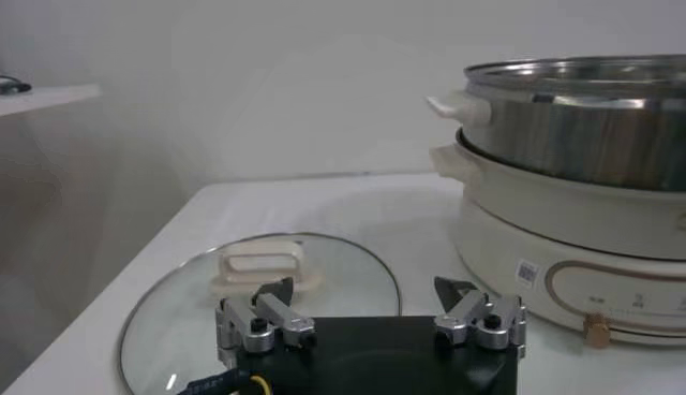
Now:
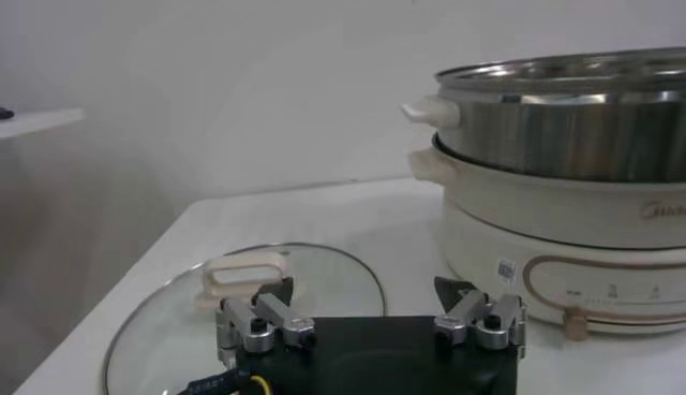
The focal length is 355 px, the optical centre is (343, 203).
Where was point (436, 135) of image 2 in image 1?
[460, 131]
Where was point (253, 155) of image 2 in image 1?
[269, 142]
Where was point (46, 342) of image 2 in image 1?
[57, 316]
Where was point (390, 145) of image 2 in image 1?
[407, 139]
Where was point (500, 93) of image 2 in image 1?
[531, 92]
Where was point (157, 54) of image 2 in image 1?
[178, 35]
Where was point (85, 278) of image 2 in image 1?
[97, 256]
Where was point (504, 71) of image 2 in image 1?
[532, 69]
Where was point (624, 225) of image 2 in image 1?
[656, 235]
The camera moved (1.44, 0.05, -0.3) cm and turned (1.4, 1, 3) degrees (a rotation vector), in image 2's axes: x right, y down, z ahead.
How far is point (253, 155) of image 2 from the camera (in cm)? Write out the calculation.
In image 1: (269, 142)
Lens distortion: small
With the camera's turn undone = (269, 142) rotated by (-1.4, -1, -3) degrees = (260, 155)
Parallax in x = 260 - 253 = 7 px, too small to triangulate
Depth by eye ≈ 70.9 cm
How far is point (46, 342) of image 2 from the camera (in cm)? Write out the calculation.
In image 1: (57, 316)
Lens distortion: small
With the camera's turn undone = (57, 316) rotated by (-1.4, -1, -3) degrees = (51, 343)
Parallax in x = 51 - 46 = 5 px, too small to triangulate
Depth by eye ≈ 88.5 cm
